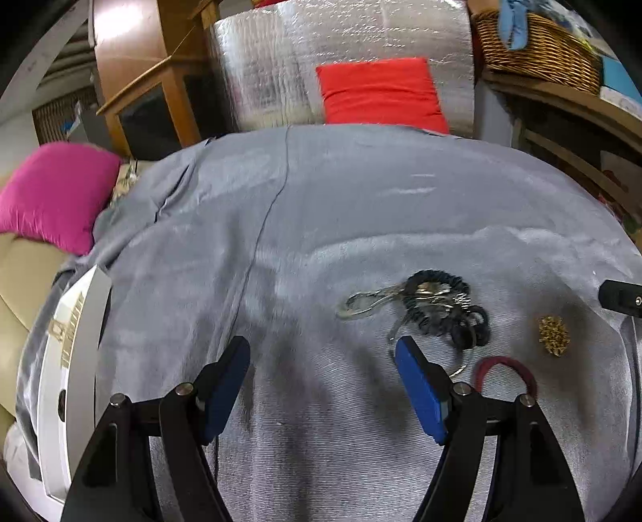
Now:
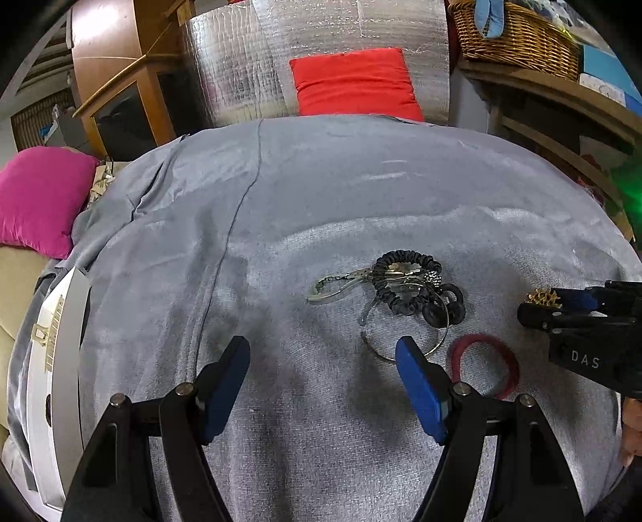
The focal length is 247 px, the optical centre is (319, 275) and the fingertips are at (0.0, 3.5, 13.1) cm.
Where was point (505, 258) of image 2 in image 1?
[530, 280]
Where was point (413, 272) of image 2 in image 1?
[442, 292]
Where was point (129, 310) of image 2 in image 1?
[152, 313]
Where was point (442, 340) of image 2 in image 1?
[467, 361]
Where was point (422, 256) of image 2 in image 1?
[452, 277]
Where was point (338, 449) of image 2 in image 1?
[362, 464]
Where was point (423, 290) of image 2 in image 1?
[452, 311]
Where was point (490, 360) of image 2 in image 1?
[511, 381]
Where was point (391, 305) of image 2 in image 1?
[420, 325]
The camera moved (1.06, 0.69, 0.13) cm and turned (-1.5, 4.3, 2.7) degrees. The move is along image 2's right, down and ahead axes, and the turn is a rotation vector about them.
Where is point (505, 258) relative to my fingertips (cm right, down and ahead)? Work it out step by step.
Same point in image 1: (530, 280)
Lens distortion: too large to triangulate
Depth by eye ≈ 18.6 cm
Right of the camera ≈ 17.8 cm
Down from the camera ≈ -1.6 cm
Offset = (right, down, depth) - fingertips = (17.8, -1.6, 18.6) - (0.0, 3.5, 13.1) = (17.8, -5.1, 5.5) cm
If I closed now, would that point be between the fingertips? no
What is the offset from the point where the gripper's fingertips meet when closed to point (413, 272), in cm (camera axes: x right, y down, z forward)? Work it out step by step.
Same point in image 1: (442, 292)
Lens distortion: small
Corrected for the turn = (442, 292) rotated by (1.5, -4.3, -2.7) degrees = (420, 280)
Parallax in y = 280 - 272 = 8 px, too small to triangulate
Depth by eye ≈ 17.8 cm
Right of the camera ≈ 7.2 cm
Down from the camera ≈ -0.2 cm
Offset = (right, down, depth) - fingertips = (7.2, -0.2, 17.8) - (0.0, 3.5, 13.1) = (7.2, -3.7, 4.7) cm
If I closed now, would that point be between the fingertips? no
